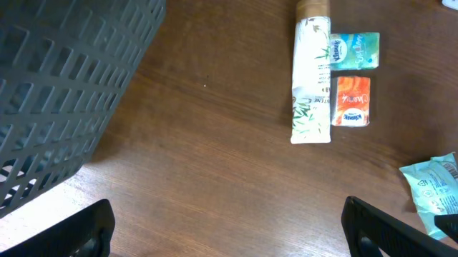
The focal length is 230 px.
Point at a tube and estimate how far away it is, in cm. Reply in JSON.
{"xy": [312, 53], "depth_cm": 32.9}
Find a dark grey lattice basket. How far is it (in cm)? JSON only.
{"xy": [75, 42], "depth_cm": 19.9}
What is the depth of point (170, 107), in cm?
37.7
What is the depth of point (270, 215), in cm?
38.6
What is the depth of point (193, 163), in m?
0.382
